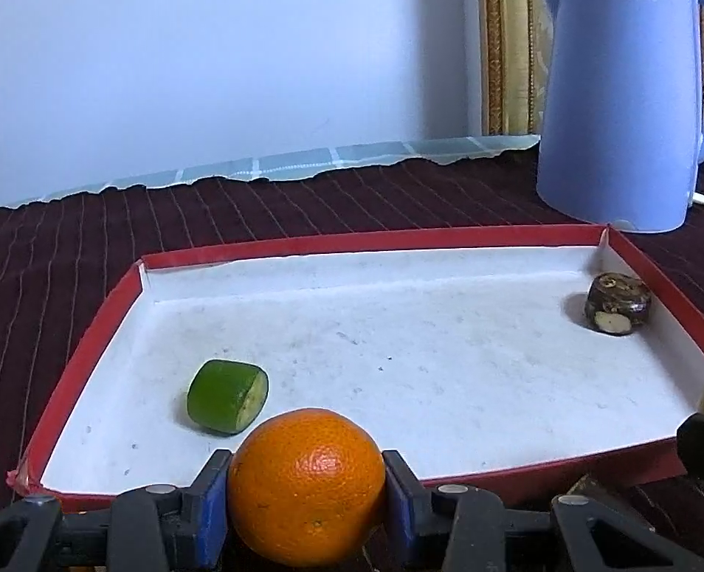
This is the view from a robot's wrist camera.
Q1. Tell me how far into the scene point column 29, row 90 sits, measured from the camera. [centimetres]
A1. 80.0 cm, roughly.

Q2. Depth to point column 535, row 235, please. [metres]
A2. Looks like 0.354 m.

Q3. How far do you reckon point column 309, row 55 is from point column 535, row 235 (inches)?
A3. I get 23.6 in.

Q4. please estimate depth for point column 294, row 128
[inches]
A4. That's 34.6 in.

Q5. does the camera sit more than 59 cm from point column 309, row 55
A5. Yes.

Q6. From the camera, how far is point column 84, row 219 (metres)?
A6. Roughly 0.509 m from the viewpoint.

